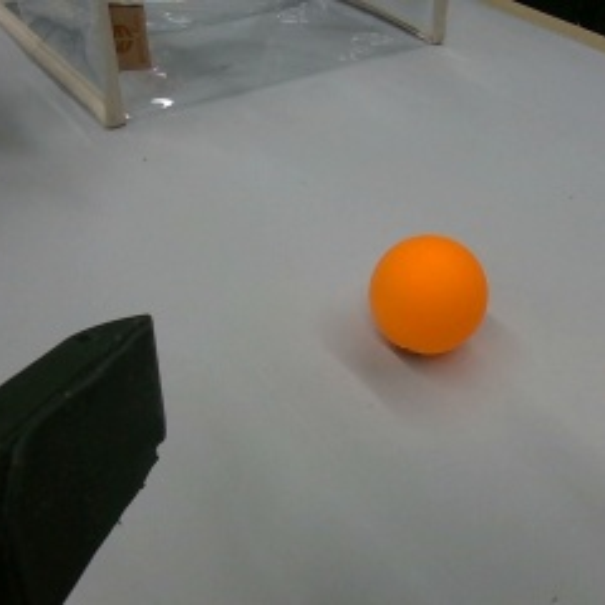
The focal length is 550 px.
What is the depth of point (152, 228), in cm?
23.2
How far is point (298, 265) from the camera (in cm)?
22.2
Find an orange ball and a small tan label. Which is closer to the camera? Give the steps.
Orange ball: at (429, 283), depth: about 17.0 cm
Small tan label: at (129, 26), depth: about 26.3 cm
Comparison: 17.0 < 26.3
Answer: orange ball
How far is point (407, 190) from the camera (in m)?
0.267
